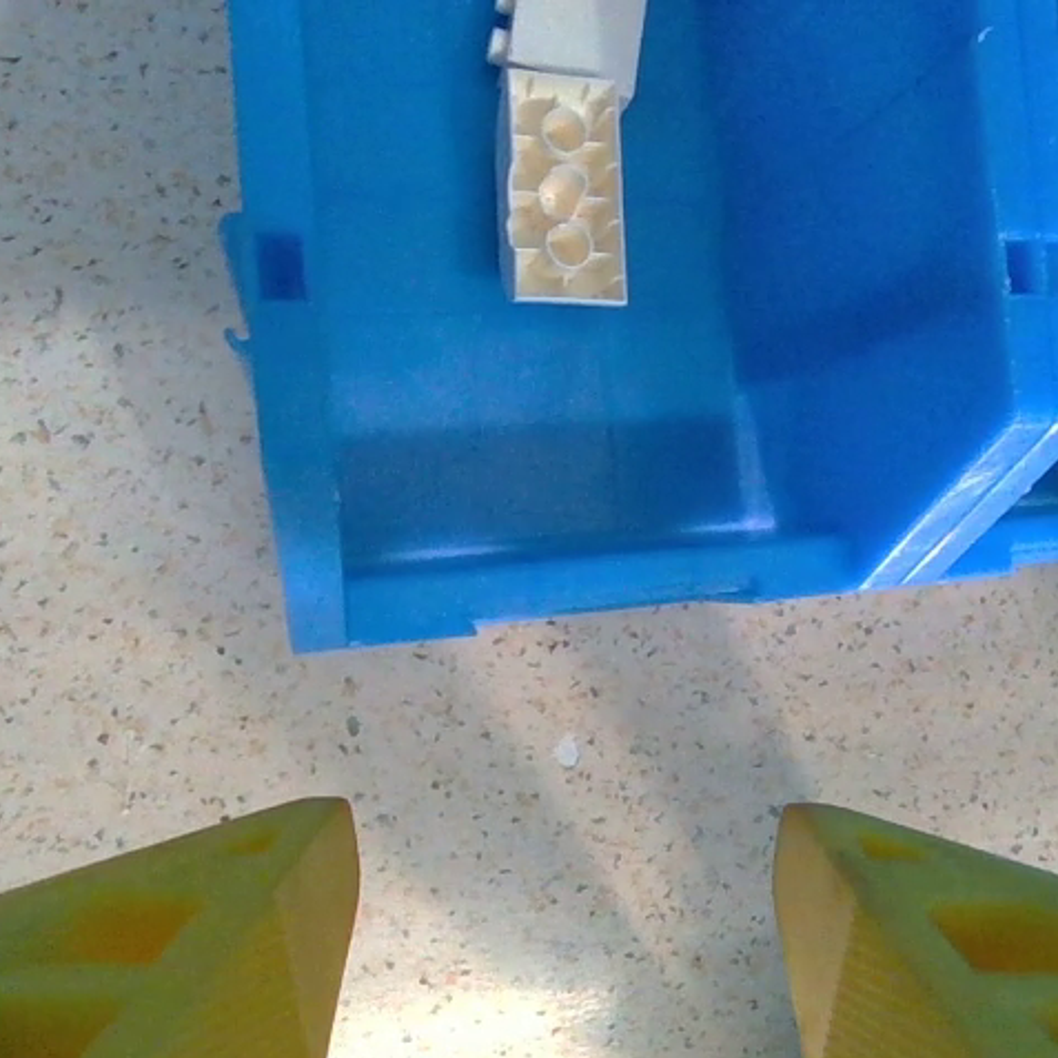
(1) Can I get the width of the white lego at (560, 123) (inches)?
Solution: 1.3 inches
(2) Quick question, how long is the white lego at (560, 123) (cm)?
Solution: 6.3 centimeters
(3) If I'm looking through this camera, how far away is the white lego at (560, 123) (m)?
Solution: 0.238 meters
